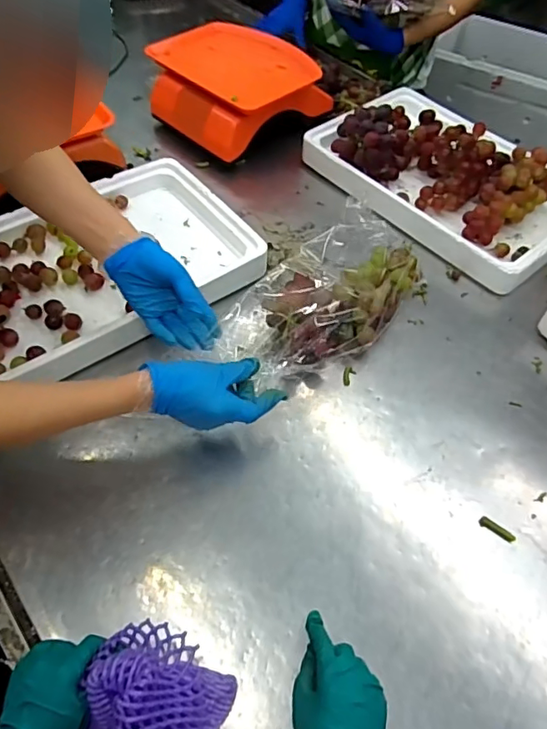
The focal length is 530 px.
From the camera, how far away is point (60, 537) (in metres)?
0.590

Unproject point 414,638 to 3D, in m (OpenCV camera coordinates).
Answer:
(0.144, 0.281, 0.539)

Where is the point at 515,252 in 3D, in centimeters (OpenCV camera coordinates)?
(40.8, -18.9, 88.6)

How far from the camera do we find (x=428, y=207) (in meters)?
0.949

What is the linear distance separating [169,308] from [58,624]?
1.218 feet

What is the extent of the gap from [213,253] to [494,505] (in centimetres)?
54.7

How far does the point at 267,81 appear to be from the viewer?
3.286 ft

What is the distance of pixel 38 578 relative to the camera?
1.844 ft

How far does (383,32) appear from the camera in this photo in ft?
3.759

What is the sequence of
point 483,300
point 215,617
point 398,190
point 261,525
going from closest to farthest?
point 215,617
point 261,525
point 483,300
point 398,190

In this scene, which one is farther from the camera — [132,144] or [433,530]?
[132,144]

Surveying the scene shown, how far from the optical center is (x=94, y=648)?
0.478 meters

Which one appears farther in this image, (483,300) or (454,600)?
(483,300)

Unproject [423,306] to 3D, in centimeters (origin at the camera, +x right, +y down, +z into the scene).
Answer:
(23.9, -9.2, 83.8)

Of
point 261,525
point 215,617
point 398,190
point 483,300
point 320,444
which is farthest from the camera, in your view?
point 398,190

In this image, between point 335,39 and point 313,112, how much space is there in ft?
1.036

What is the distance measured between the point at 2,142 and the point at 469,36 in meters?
2.177

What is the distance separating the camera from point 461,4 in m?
1.201

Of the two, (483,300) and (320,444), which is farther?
(483,300)

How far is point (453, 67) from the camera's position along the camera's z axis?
1.876 meters

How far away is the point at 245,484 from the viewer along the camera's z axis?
629 millimetres

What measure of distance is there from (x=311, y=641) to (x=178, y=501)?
0.210 meters

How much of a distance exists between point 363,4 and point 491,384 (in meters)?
0.834
